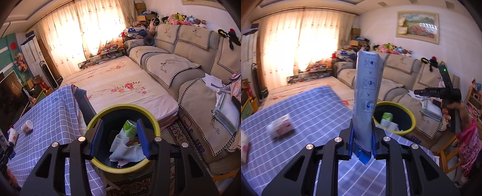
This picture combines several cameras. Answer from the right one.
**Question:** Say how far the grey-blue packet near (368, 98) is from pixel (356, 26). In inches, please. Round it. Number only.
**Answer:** 131

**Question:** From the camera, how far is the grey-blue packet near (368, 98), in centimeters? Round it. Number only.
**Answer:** 9

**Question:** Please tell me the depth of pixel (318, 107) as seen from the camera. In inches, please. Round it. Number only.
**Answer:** 12

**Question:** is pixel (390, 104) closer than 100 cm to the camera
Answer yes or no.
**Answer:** Yes

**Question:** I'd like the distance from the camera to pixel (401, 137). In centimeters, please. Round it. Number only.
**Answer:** 24

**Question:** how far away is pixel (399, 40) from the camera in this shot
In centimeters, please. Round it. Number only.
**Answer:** 161

